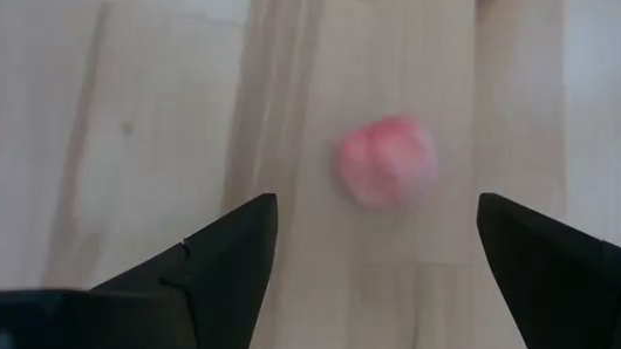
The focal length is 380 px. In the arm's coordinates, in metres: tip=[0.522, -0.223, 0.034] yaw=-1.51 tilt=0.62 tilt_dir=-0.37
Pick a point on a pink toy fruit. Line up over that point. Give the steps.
Pink toy fruit: pixel (386, 162)
Where the gripper would land: (350, 216)
Gap right in the image ≈ 0.005 m
Gap up in the image ≈ 0.017 m
Image right, in the arm's axes = (cos(yaw), sin(yaw)) = (cos(-1.51), sin(-1.51)) = (0.061, -0.998)
Image up, in the arm's axes = (-sin(yaw), cos(yaw)) = (0.998, 0.061)
Move = gap right × image right + gap up × image up = 0.005 × (0.061, -0.998) + 0.017 × (0.998, 0.061) = (0.017, -0.004) m
Goal = tip + move = (0.522, -0.223) + (0.017, -0.004) = (0.539, -0.227) m
Distance to move = √(0.017² + (-0.004)²) = 0.017 m
Lined up to begin with (within 0.02 m)? 0.017 < 0.02, so yes
